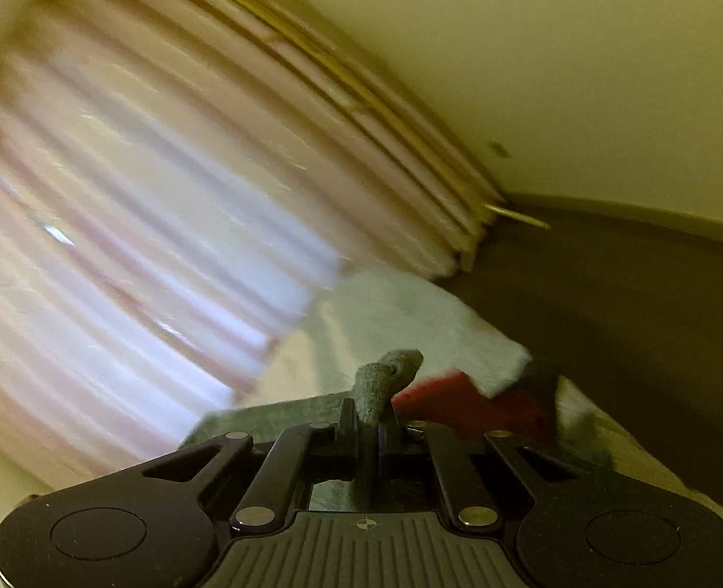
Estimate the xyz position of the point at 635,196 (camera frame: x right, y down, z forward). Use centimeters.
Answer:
(84.7, -31.6, 95.2)

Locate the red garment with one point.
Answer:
[449, 401]

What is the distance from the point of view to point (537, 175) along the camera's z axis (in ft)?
4.351

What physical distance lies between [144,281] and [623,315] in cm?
178.1

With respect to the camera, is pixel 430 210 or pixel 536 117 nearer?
pixel 536 117

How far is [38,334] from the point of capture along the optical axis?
136.7cm

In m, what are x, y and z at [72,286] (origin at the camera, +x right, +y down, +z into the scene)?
(-1.284, -0.053, 1.378)

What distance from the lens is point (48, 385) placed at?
4.705ft

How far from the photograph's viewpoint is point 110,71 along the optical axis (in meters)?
1.155

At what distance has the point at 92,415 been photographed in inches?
60.50

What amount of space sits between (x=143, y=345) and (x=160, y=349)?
8.3 centimetres

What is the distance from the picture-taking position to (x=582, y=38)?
0.605 m

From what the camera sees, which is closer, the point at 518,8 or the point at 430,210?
the point at 518,8

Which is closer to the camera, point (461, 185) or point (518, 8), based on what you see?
point (518, 8)

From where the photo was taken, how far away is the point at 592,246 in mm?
1202

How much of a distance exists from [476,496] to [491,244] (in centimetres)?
176.9

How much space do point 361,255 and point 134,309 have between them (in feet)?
3.377

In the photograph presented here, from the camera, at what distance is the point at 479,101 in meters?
1.152
